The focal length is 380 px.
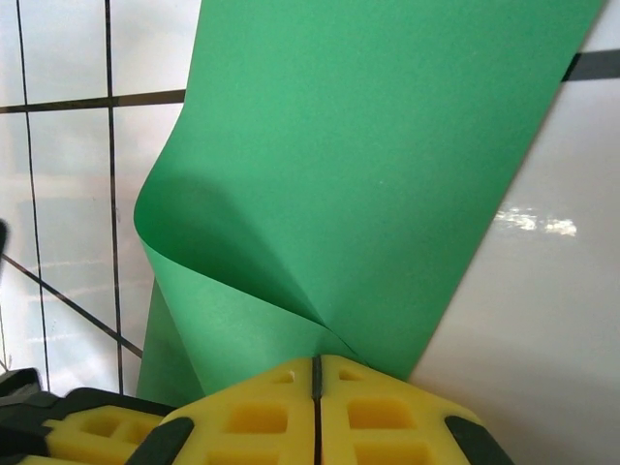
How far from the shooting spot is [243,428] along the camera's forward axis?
7.1cm

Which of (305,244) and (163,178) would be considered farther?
(163,178)

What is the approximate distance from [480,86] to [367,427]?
0.065m

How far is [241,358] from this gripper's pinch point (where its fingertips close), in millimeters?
25

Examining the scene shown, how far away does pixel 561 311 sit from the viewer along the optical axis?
0.062 metres

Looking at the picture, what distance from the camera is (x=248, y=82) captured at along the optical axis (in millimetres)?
97

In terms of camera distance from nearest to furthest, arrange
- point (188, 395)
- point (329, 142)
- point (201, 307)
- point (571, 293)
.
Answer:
point (571, 293) < point (329, 142) < point (201, 307) < point (188, 395)

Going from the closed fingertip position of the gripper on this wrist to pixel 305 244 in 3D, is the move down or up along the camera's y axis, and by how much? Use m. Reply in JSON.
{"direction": "up", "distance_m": 0.032}

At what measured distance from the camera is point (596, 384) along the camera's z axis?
2.39 inches

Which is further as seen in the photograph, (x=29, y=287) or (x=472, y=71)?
(x=29, y=287)

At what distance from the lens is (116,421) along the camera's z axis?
11.7cm

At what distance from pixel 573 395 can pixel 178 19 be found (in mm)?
136

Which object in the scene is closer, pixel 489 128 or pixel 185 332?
pixel 489 128

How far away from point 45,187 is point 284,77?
0.584 ft

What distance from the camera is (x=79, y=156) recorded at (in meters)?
0.172

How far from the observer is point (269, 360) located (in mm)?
101

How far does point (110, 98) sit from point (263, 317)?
0.111m

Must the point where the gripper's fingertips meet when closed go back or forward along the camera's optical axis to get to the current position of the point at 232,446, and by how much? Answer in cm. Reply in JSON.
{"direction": "back", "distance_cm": 3.5}

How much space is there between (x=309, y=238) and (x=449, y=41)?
49 mm

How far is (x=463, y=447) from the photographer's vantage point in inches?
2.18

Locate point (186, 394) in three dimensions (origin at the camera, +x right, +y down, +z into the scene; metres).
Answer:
(-0.044, 0.057, 0.136)

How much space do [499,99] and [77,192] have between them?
0.593 feet

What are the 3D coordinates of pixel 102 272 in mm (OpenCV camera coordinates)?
(-94, 16, 171)

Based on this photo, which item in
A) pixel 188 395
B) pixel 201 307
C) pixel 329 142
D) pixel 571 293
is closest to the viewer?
pixel 571 293

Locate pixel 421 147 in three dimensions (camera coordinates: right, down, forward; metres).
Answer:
(0.021, -0.017, 0.072)

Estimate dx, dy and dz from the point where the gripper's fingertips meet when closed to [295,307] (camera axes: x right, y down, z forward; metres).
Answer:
(-0.006, -0.017, 0.003)

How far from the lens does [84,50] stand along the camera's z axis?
0.157m
